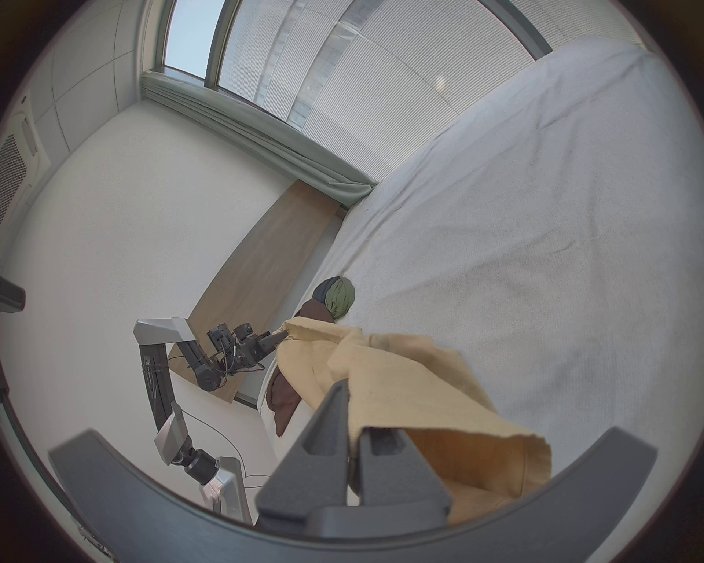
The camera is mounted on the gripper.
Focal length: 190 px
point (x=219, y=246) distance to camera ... 0.97 m
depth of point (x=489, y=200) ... 0.27 m
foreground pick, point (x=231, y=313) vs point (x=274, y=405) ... Point (x=274, y=405)
